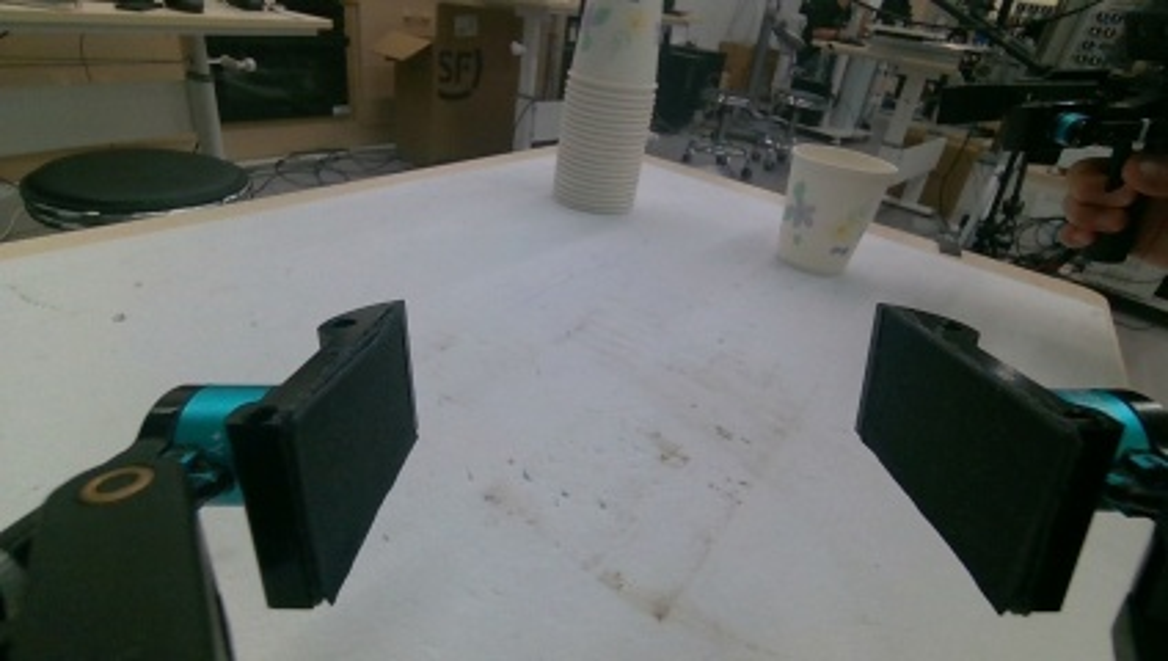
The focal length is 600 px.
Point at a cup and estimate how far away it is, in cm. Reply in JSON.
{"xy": [841, 180], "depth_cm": 40.3}
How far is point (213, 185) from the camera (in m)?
1.000
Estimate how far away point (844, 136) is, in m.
3.685
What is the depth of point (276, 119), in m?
2.490
